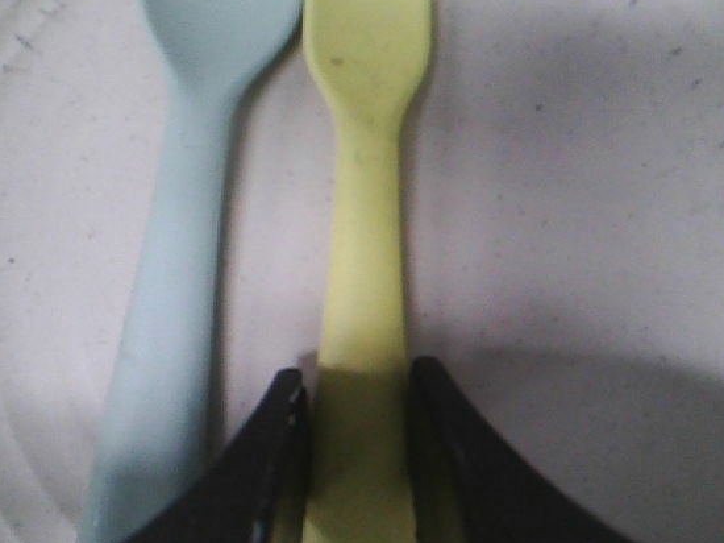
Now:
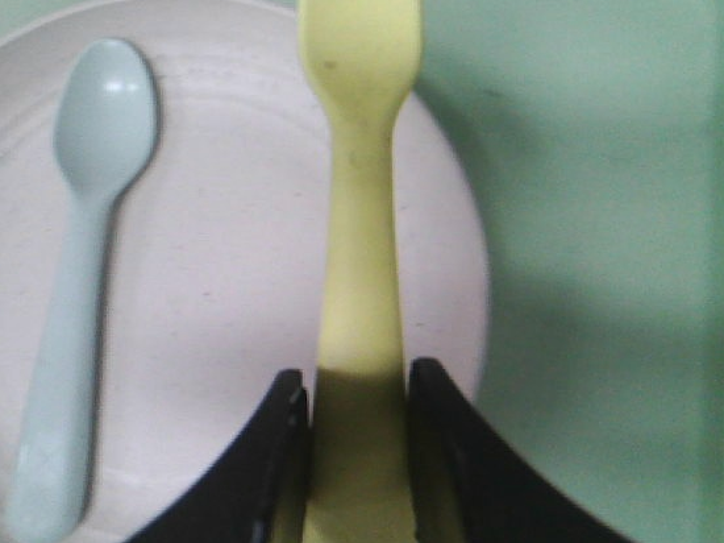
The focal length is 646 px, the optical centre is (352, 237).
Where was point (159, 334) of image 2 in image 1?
[309, 318]
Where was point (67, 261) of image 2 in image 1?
[165, 190]
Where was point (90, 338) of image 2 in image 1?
[200, 317]
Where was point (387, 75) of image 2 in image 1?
moved
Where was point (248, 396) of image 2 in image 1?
hidden
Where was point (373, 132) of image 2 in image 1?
moved
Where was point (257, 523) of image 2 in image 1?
on the gripper
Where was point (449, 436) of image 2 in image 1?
on the gripper
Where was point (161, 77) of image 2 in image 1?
out of view
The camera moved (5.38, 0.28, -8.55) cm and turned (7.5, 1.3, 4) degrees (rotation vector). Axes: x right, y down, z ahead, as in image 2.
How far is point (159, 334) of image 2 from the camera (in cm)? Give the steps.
Match in image 1: (309, 318)
Lens distortion: small
With the camera's turn undone = (309, 318) rotated by (-7.5, -1.3, -4) degrees = (302, 409)
Parallax in x = 302 - 159 = 143 px
Pixels from centre = 302 - 352 = -50 px
Depth = (focal length * move right - pixels from centre * move ahead) / parallax = (646 * 5.38 - (-50) * (-8.55)) / 143 = (3475.48 - 427.5) / 143 = 3047.98 / 143 = 21.3 cm
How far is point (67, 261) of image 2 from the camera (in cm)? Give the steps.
Match in image 1: (165, 190)
Lens distortion: small
With the camera's turn undone = (165, 190) rotated by (-7.5, -1.3, -4) degrees = (149, 288)
Parallax in x = 149 - 67 = 82 px
Pixels from centre = 149 - 352 = -203 px
Depth = (focal length * move right - pixels from centre * move ahead) / parallax = (646 * 5.38 - (-203) * (-8.55)) / 82 = (3475.48 - 1735.65) / 82 = 1739.83 / 82 = 21.2 cm
